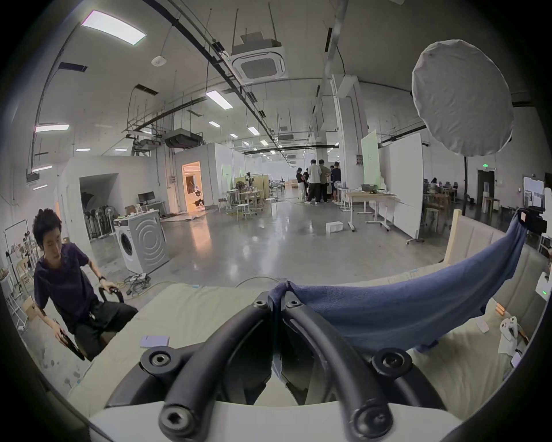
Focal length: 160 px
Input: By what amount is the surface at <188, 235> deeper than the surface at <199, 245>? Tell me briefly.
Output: Depth difference is 0.47 meters.
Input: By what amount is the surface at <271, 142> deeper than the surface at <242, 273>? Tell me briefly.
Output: Depth difference is 4.58 meters.
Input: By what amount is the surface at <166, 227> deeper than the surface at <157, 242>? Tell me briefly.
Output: Depth difference is 1.63 meters.
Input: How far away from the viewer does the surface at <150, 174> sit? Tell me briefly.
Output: It's about 5.67 meters away.
